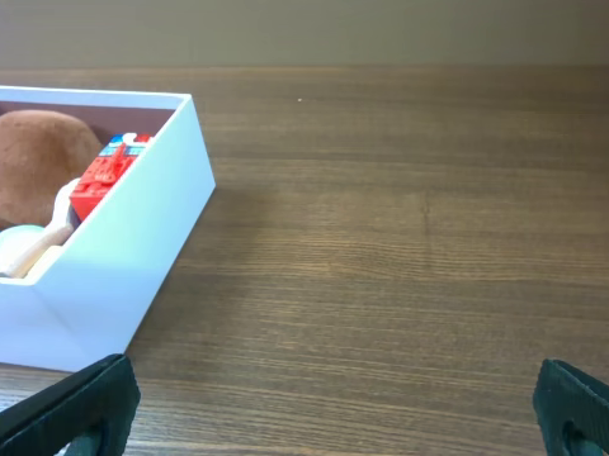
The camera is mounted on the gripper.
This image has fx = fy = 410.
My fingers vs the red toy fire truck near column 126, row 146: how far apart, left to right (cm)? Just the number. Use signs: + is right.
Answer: -15.7
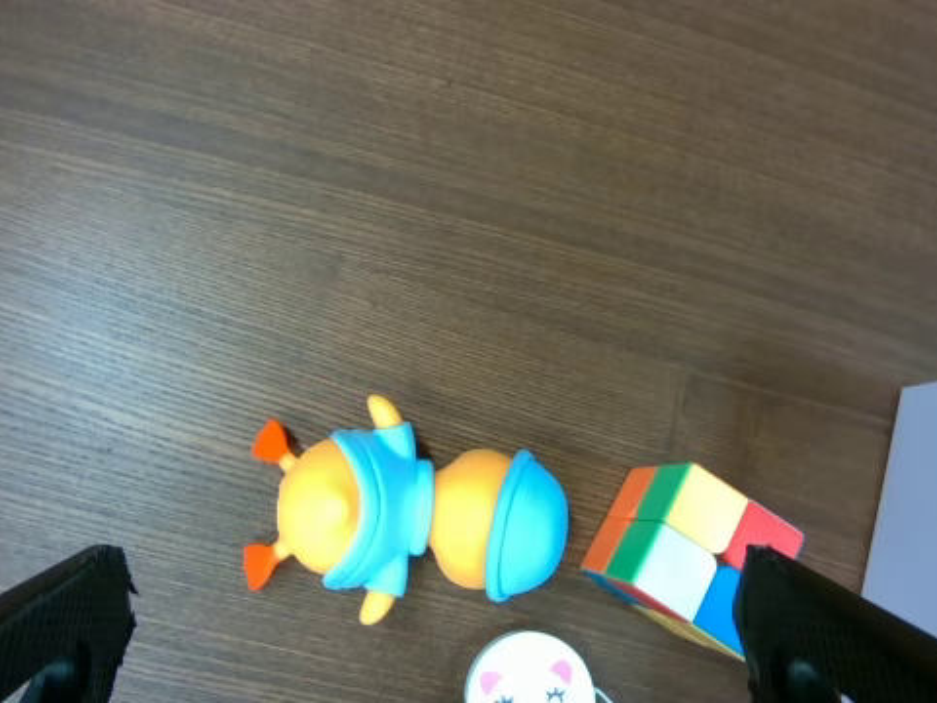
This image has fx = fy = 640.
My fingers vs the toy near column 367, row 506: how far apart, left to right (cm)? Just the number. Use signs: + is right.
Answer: -2.2
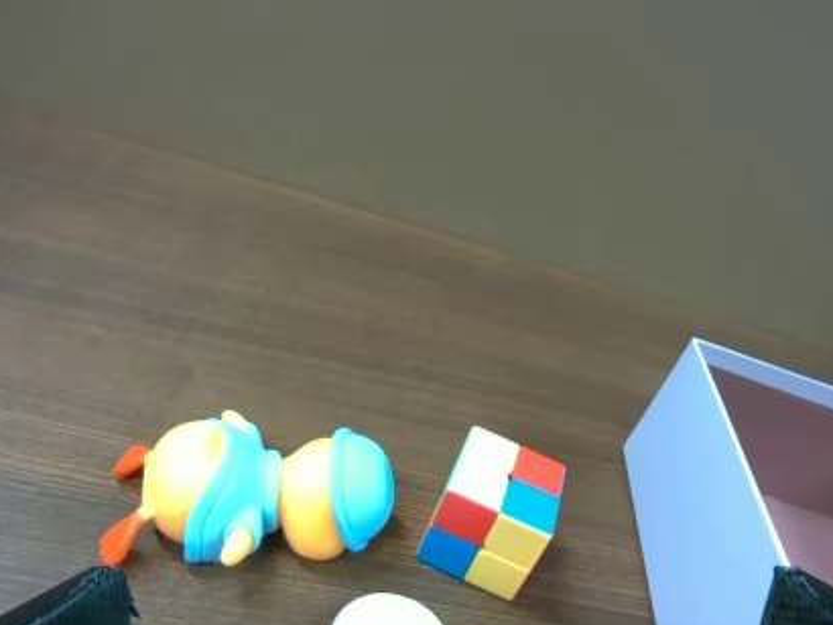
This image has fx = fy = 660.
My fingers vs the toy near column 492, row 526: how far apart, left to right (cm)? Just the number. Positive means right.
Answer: 1.9
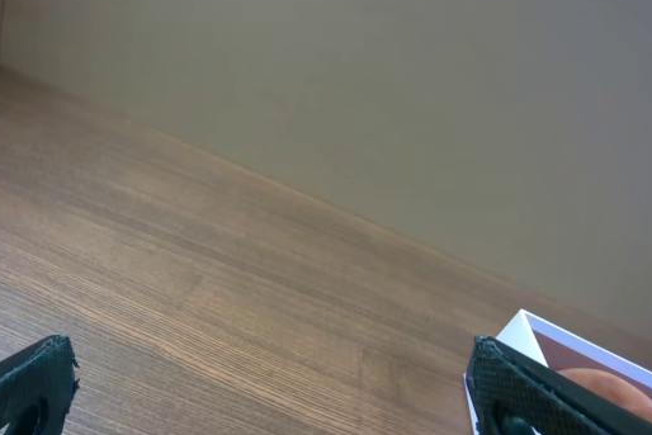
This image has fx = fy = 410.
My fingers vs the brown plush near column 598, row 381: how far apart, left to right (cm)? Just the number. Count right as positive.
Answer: 26.2
